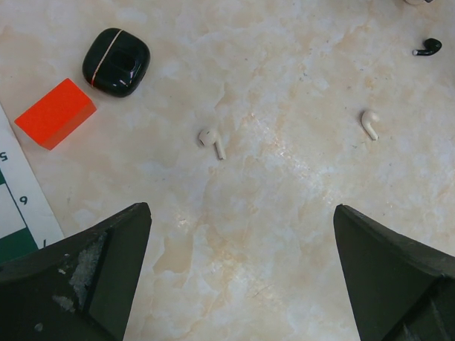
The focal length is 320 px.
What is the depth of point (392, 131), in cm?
34.0
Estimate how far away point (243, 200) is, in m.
0.292
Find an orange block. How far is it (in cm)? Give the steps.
Pixel: (64, 108)
Edges: (30, 137), (82, 92)
Size in pixels = √((82 − 30)² + (137 − 92)²) = 69 px
True size ≈ 4.9 cm
Depth = focal length × true size ÷ size in pixels = 320 × 4.9 ÷ 69 = 22.7 cm
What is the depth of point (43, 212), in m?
0.250
